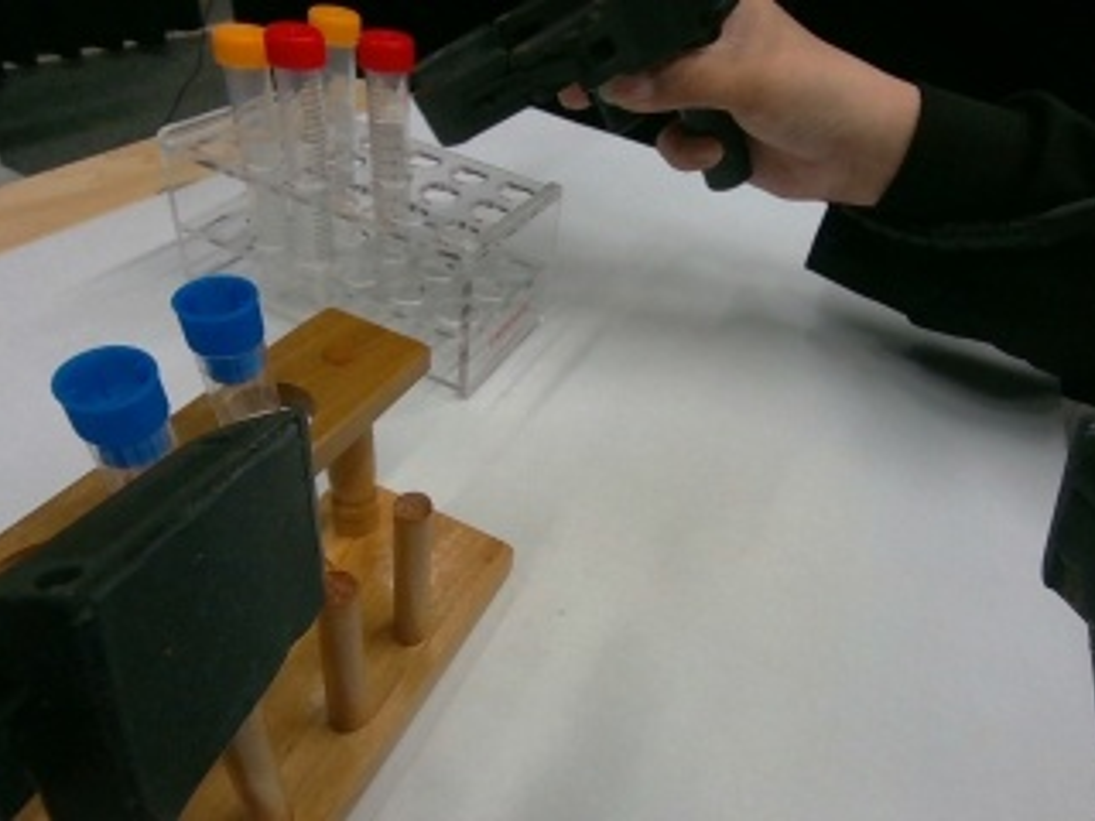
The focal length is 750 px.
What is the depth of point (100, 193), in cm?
44.2
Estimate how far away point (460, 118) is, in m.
0.29
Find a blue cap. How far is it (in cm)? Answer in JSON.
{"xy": [111, 398], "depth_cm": 13.0}
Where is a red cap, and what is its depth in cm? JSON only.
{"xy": [292, 39], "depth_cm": 26.7}
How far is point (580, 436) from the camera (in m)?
0.32
